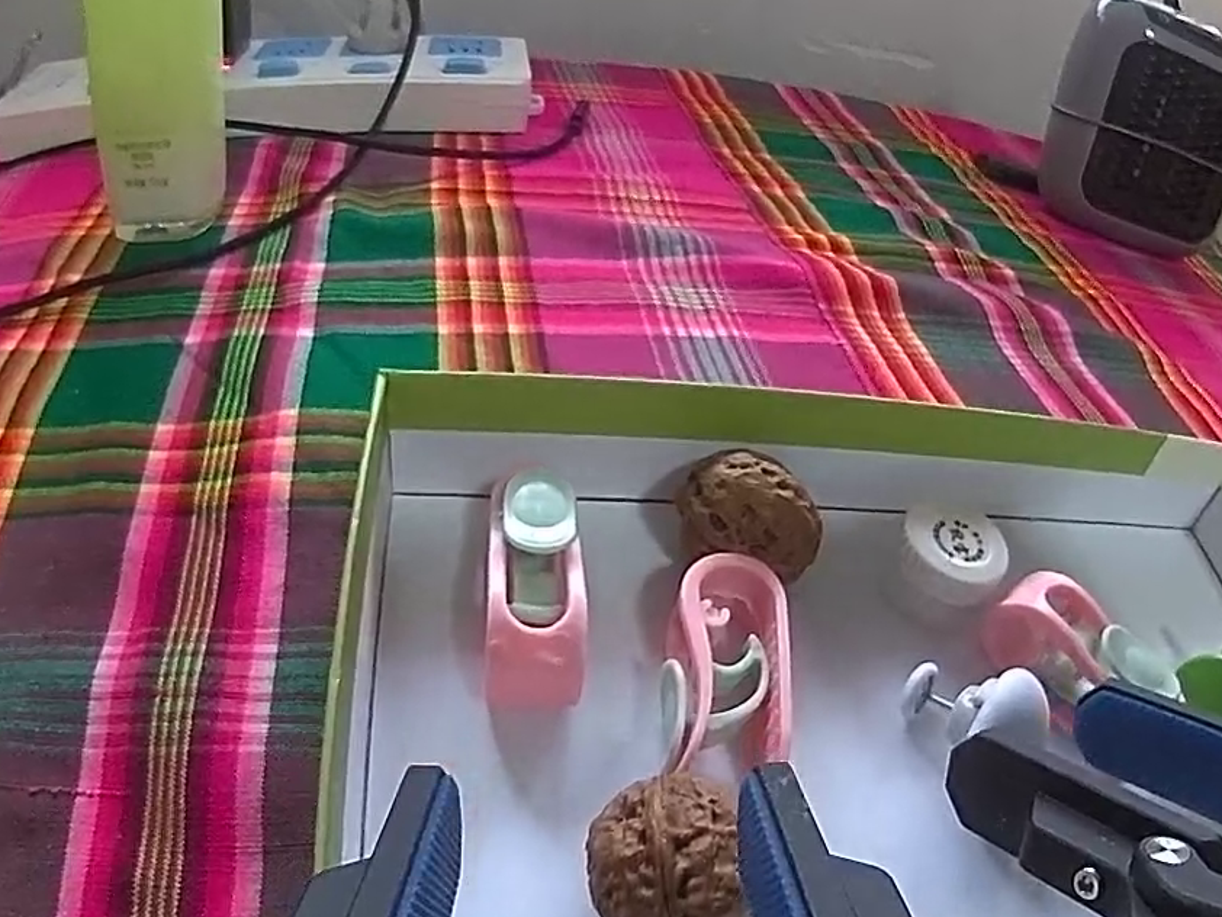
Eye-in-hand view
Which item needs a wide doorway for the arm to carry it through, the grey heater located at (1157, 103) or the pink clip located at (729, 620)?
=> the grey heater
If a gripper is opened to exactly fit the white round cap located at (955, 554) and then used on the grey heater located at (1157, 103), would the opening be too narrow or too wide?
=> too narrow
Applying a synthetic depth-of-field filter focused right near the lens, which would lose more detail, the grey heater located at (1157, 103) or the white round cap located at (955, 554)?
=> the grey heater
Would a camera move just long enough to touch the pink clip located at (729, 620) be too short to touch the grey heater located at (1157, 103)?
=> yes
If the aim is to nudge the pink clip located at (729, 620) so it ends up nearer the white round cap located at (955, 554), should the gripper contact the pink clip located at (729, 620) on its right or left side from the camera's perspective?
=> left
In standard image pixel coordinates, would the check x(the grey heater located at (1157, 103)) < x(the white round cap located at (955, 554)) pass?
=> no
